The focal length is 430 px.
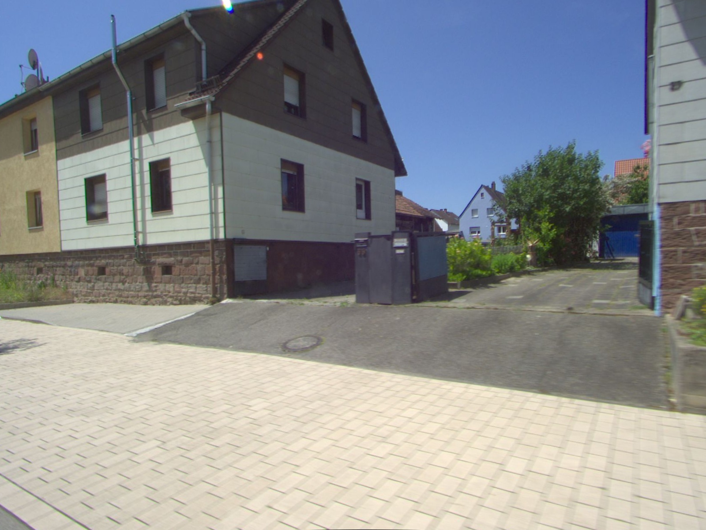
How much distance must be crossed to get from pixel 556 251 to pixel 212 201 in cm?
1216

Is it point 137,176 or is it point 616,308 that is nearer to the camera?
point 616,308

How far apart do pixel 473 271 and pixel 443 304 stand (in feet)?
8.33

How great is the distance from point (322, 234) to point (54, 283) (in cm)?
1067

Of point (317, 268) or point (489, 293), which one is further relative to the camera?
point (317, 268)

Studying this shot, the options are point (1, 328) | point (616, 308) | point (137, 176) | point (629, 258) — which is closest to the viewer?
point (616, 308)

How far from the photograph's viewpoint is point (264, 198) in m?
12.3

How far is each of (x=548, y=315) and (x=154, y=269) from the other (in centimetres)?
1111

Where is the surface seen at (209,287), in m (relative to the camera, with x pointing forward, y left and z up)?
(11.75, 3.85, -0.58)

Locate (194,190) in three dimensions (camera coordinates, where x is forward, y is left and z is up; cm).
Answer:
(1188, 428, 193)

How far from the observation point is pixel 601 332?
594cm

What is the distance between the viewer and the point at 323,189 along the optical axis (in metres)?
14.5

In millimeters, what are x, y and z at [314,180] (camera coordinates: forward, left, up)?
(14177, 1239, 2646)

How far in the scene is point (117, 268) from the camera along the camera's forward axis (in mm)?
14420

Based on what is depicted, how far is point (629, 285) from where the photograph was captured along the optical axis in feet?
32.4

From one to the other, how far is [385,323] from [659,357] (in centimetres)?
397

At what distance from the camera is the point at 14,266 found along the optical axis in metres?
19.2

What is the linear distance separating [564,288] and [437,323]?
4.27m

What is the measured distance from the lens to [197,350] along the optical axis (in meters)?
7.35

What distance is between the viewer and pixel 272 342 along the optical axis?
7418mm

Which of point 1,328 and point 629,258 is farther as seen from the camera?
point 629,258

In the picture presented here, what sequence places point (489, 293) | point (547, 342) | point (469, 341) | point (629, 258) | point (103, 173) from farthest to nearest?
1. point (629, 258)
2. point (103, 173)
3. point (489, 293)
4. point (469, 341)
5. point (547, 342)

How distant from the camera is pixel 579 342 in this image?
5.72m
